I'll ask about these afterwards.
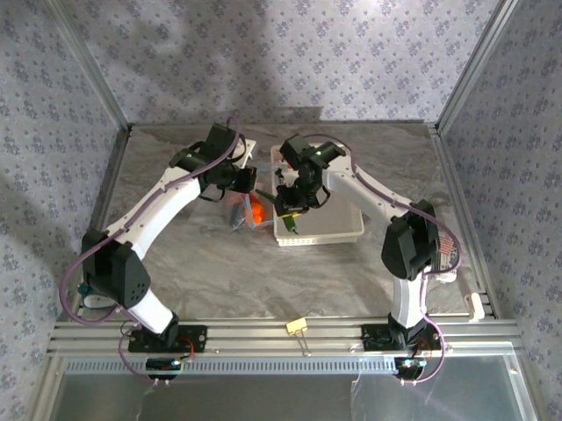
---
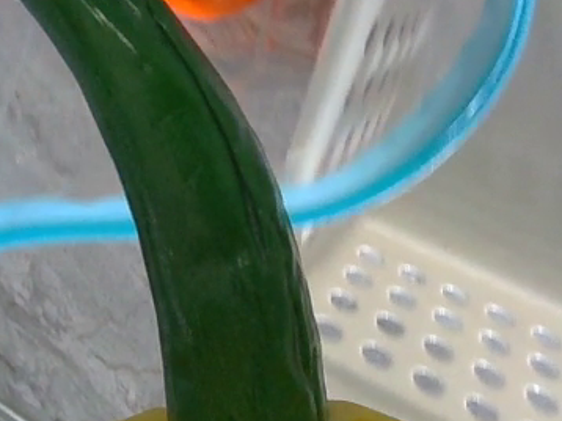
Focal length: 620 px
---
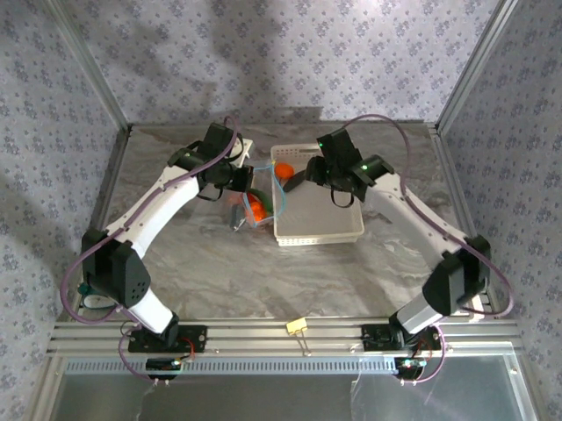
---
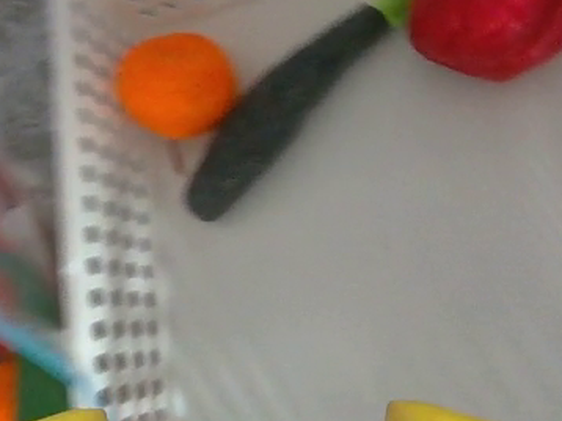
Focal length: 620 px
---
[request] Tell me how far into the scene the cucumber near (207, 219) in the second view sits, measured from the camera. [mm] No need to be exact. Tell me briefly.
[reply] Estimated at 66 mm.
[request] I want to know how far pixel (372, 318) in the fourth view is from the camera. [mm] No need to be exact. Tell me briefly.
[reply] 302 mm or so.
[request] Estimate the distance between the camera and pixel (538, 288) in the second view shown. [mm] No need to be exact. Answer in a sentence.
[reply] The camera is 214 mm from pixel (538, 288) in the second view shown.
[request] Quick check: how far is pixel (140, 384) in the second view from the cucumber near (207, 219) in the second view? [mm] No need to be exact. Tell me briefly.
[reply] Around 262 mm.
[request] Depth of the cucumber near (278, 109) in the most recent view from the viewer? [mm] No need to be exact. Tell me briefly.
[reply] 305 mm.
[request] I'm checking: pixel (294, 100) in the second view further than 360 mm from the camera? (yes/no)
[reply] no
